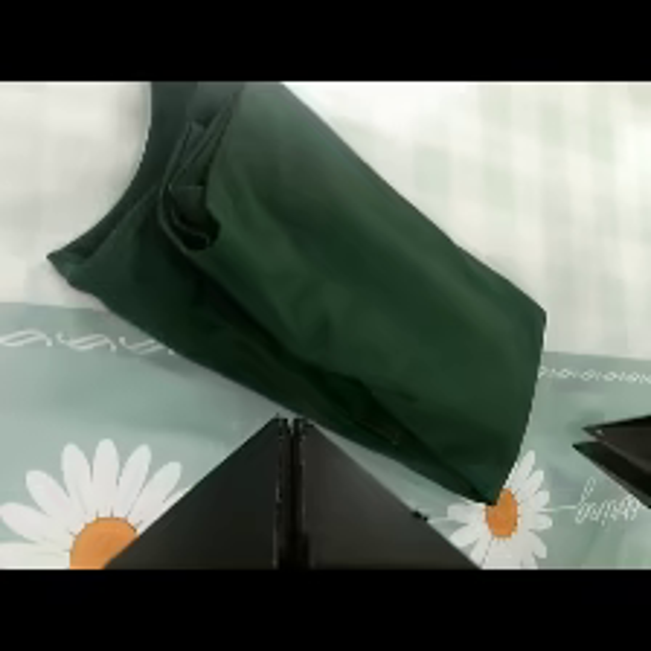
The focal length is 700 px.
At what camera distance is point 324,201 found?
0.448 metres

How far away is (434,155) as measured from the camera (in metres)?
0.540

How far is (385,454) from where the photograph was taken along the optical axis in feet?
1.551

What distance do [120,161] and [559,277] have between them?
1.289 ft

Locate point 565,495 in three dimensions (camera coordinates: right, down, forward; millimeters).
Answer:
(216, 131, 577)

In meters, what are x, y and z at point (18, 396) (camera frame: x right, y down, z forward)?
(-0.143, 0.030, 0.350)

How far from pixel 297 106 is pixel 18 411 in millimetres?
258

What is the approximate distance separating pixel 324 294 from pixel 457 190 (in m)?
0.180

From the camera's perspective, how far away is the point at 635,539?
0.624 m

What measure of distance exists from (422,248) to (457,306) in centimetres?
4.9

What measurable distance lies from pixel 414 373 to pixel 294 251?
0.117m

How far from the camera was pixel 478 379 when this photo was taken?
502 mm

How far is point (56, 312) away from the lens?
14.41 inches

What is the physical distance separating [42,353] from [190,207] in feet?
0.383

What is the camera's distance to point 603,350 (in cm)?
63.2

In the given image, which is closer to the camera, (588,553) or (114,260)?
(114,260)

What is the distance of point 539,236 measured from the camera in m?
0.599

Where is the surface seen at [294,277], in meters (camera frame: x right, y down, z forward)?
(-0.005, -0.036, 0.427)

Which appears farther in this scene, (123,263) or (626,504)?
(626,504)

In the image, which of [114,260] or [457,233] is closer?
[114,260]

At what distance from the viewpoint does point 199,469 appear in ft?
1.310
